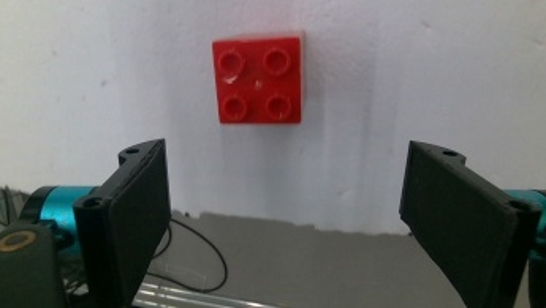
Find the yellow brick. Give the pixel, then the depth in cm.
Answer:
I don't see any yellow brick in this image.
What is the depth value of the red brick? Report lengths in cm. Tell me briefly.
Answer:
Around 12.0cm.
